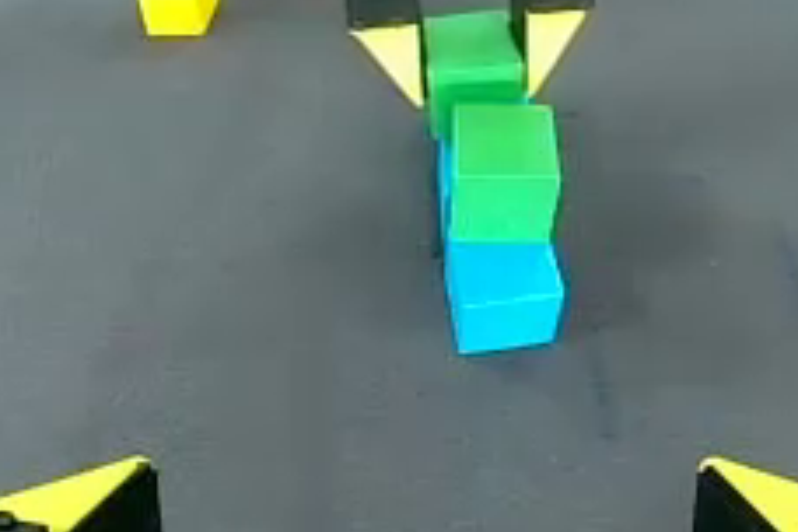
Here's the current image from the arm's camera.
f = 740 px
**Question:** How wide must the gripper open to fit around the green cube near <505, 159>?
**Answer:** roughly 0.029m

